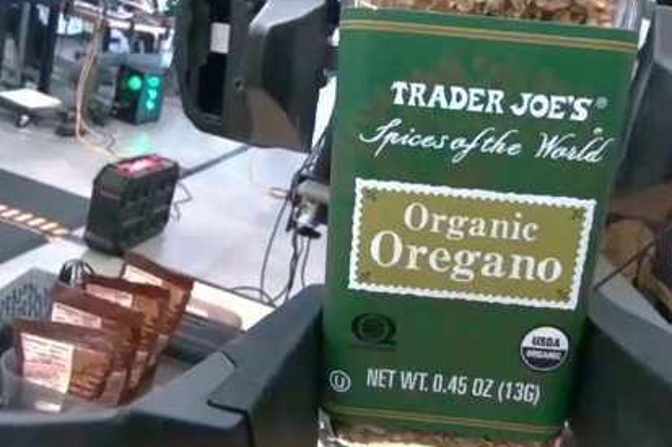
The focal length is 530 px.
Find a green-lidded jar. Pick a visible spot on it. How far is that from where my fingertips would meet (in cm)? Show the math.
Where the fingertips would meet: pixel (430, 313), depth ≈ 11.0 cm
Green-lidded jar: pixel (492, 15), depth ≈ 7.2 cm
Forward = object depth - fingertip depth = 7.2 - 11.0 = -3.8 cm
Right of the fingertips ≈ 0.5 cm
Down from the fingertips ≈ -4.7 cm
Total distance = √(forward² + right² + down²) = √((-3.8)² + 0.5² + (-4.7)²) = 6.1 cm
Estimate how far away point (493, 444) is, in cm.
8.5
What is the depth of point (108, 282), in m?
0.477
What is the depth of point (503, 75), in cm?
7.1
